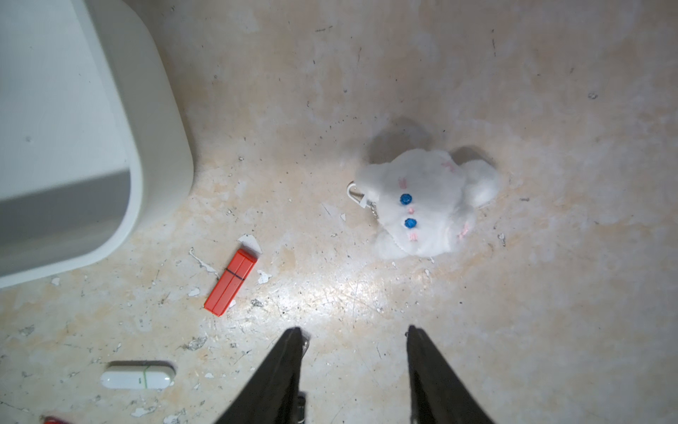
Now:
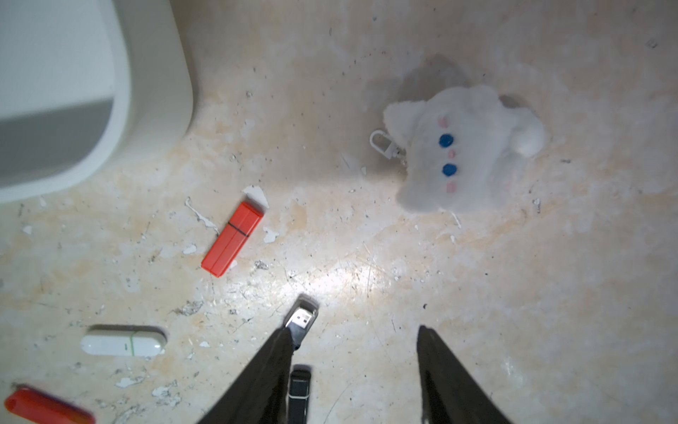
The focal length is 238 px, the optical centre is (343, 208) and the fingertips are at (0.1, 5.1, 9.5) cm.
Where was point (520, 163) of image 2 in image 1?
[472, 214]
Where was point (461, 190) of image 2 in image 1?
[423, 240]
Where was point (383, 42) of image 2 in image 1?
[353, 109]
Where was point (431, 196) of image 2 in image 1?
[398, 244]
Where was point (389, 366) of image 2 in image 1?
[377, 390]
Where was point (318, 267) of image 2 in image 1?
[307, 303]
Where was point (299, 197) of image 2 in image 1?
[288, 243]
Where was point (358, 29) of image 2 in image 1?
[332, 100]
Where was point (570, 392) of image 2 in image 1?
[551, 409]
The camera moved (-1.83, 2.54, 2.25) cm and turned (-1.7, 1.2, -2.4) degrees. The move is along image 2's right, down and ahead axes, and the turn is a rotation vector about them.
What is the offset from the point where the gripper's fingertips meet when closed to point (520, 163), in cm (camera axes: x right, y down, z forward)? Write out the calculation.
Match in image 1: (472, 214)
Lens distortion: small
With the camera's turn undone = (472, 214) rotated by (1.7, -1.2, 2.4) degrees = (465, 212)
Shift in x = 465 - 520 = -55 px
Pixels from centre = 465 - 343 = 122 px
Depth = (focal length * move right - pixels from centre * move ahead) / shift = (238 * (-1.83) - 122 * 2.25) / (-55) = (-435.54 - 274.5) / (-55) = -710.04 / (-55) = 12.9 cm
Right of the camera = (x - centre x) * depth / focal length = (520 - 343) * 12.9 / 238 = 9.6 cm
Down from the camera = (y - centre y) * depth / focal length = (163 - 208) * 12.9 / 238 = -2.4 cm
From the fingertips = (right, down, depth) - fingertips = (9.6, -2.4, 12.9) - (0.1, 5.1, 9.5) = (9.5, -7.5, 3.4) cm
If I closed now, would that point be between the fingertips? no
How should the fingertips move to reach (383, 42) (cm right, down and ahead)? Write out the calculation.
Match in image 1: (353, 109)
Lens distortion: small
With the camera's turn undone = (353, 109) rotated by (1.7, -1.2, 2.4) degrees = (352, 101)
Shift in y = 101 - 42 = 59 px
Pixels from centre = 101 - 208 = -107 px
Depth = (focal length * move down - pixels from centre * move ahead) / shift = (238 * 2.54 - (-107) * 2.25) / 59 = (604.52 - (-240.75)) / 59 = 845.27 / 59 = 14.3 cm
Right of the camera: about 2.4 cm
Down from the camera: about -9.3 cm
From the fingertips = (right, down, depth) - fingertips = (2.4, -9.3, 14.3) - (0.1, 5.1, 9.5) = (2.3, -14.4, 4.8) cm
If I closed now, would that point be between the fingertips? no
